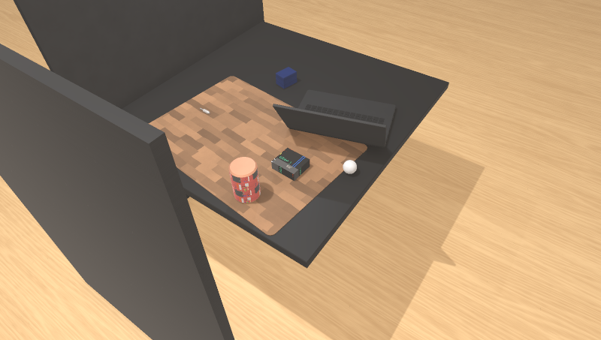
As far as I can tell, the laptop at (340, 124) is 44.4 inches from the camera.
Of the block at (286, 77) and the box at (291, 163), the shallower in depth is the box.
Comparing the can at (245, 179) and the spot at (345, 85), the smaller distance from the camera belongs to the can at (245, 179).
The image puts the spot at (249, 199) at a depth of 42.9 inches.
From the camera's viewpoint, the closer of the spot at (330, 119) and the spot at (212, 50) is the spot at (330, 119).
